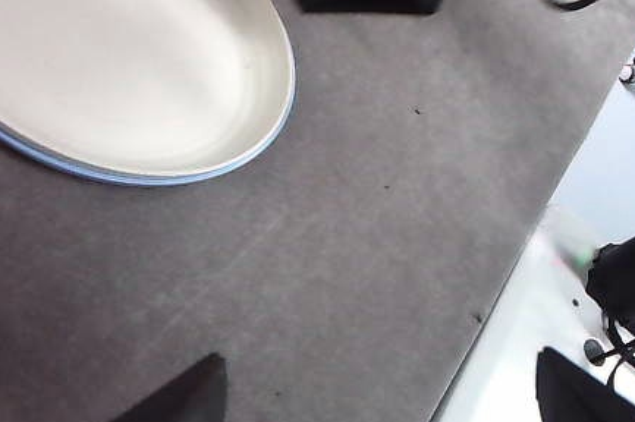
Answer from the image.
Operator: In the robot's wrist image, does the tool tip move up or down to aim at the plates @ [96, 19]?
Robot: up
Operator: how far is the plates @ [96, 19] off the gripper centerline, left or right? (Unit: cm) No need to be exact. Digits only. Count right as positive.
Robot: -16
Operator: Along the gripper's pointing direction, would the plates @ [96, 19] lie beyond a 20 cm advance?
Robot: yep
